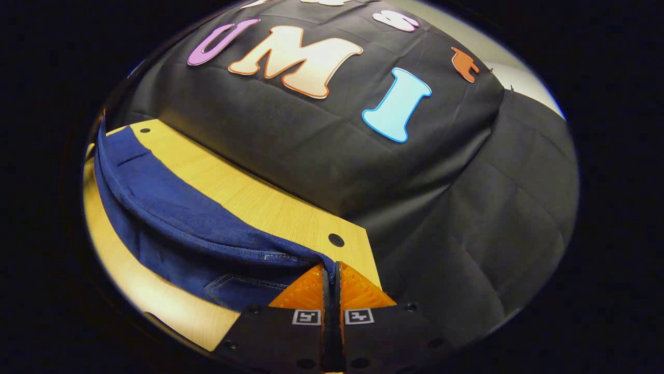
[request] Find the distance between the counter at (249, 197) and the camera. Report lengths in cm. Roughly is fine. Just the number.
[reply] 41
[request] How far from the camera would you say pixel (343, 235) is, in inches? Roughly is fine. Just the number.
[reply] 20
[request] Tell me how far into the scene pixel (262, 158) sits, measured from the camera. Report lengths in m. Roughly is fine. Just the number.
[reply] 0.46
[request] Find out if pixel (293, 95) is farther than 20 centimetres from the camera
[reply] yes
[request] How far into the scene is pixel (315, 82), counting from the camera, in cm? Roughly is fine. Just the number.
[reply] 34
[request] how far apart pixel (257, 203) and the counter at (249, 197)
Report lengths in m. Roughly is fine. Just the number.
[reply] 0.03
